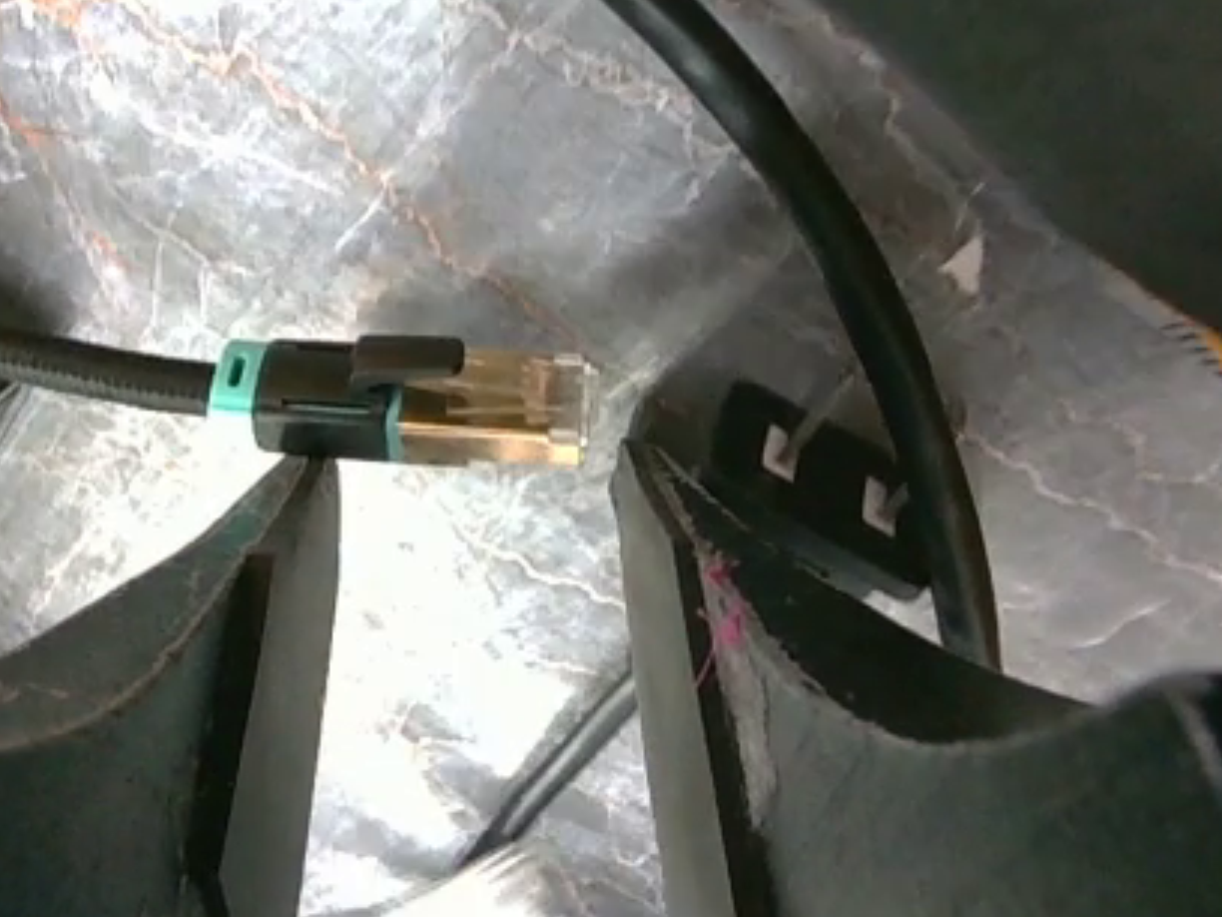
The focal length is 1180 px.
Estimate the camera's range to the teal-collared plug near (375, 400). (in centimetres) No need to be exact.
13 cm
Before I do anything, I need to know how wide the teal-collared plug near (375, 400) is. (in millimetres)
14 mm
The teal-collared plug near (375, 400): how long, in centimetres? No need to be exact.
4 cm
